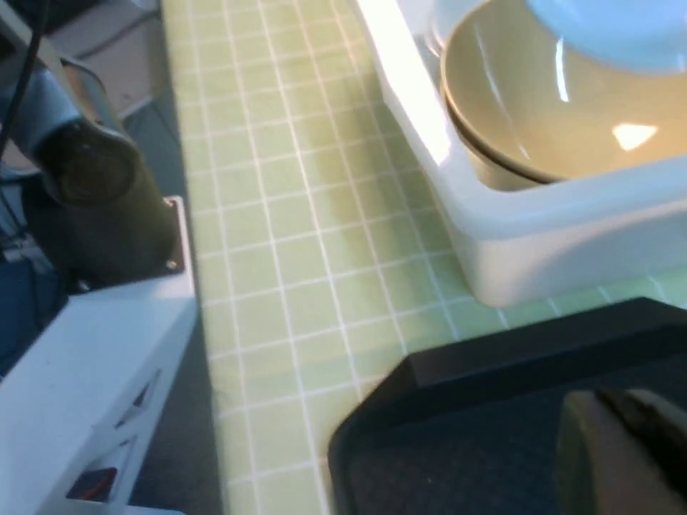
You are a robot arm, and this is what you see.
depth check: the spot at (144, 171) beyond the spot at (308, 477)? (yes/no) Yes.
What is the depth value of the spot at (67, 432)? 0.531 m.
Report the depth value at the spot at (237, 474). 0.432 m.
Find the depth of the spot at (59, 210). 0.471 m.
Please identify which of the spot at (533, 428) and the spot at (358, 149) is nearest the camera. The spot at (533, 428).
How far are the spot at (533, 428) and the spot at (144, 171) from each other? 0.334 m.
